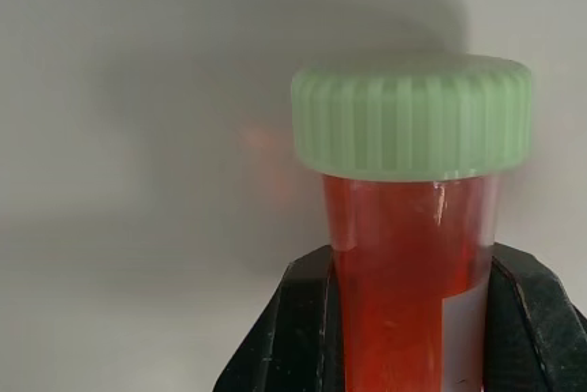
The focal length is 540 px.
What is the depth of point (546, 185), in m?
0.101
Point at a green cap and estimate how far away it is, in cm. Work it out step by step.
Pixel: (386, 117)
Endpoints: (292, 117), (530, 117)
Size in pixels = 530 − 292 = 238 px
True size ≈ 3.3 cm
Distance from the camera = focal length × true size / size in pixels = 540 × 3.3 / 238 = 7.5 cm
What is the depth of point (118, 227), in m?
0.108
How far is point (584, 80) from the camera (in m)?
0.094
